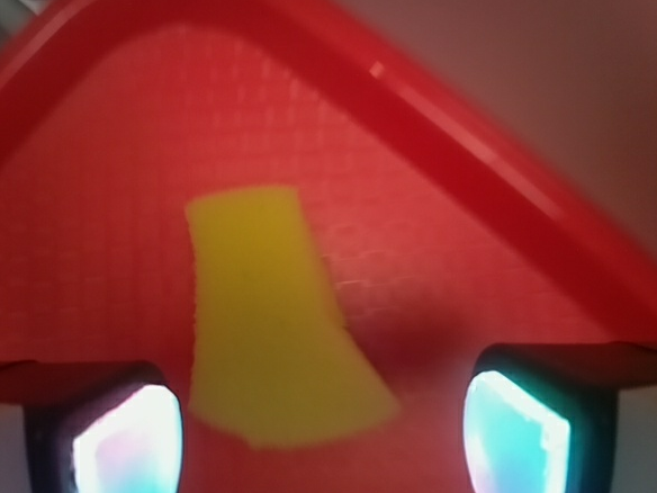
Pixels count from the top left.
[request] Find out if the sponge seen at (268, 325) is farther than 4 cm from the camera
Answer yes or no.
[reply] Yes
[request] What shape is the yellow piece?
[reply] A flared wedge, wider at one end
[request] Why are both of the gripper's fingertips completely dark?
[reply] They aren't dark; both fingertips have brightly glowing surfaces.
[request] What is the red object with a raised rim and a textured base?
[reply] A tray
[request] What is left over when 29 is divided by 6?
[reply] The remainder is 5.
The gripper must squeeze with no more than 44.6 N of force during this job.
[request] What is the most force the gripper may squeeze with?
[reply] 44.6 N
